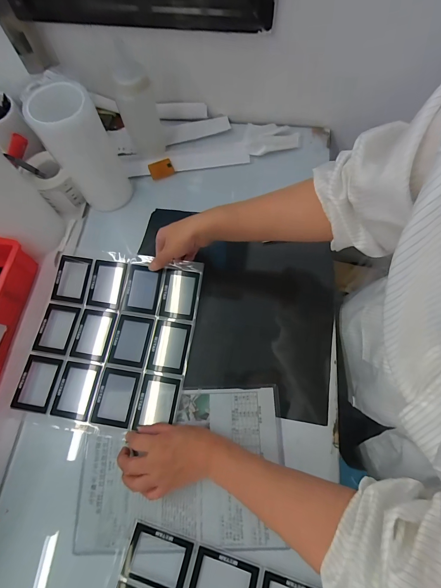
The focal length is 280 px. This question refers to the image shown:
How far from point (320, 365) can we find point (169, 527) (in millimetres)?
396

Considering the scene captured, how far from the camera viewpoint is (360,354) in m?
0.453

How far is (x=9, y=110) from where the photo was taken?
560 millimetres

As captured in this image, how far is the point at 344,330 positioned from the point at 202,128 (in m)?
0.553

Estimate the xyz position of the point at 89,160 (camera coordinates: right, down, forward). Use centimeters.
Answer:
(-24.3, -24.7, 52.4)

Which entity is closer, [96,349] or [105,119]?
[96,349]

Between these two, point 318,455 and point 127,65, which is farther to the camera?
point 127,65

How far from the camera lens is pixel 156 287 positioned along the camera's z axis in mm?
512

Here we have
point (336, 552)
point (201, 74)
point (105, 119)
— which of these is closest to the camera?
point (336, 552)

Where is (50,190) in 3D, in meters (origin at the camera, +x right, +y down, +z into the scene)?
(-0.322, -0.195, 0.533)

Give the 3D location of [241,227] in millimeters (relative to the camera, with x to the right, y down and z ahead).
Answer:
(30, -97, 411)

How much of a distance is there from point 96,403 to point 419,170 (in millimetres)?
511

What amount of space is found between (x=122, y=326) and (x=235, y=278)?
0.878 ft

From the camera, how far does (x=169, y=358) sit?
0.477 m

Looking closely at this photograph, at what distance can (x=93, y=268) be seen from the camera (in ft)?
1.725

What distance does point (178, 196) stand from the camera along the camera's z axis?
654 millimetres

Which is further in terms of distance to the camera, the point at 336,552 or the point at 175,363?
the point at 175,363

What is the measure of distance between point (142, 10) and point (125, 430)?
729mm

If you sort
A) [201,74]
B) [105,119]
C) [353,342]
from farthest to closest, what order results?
[105,119]
[201,74]
[353,342]

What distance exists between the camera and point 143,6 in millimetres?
503

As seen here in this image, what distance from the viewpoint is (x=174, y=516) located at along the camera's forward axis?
0.408m

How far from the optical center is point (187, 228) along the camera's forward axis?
1.417 ft

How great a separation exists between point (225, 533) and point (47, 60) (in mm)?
892
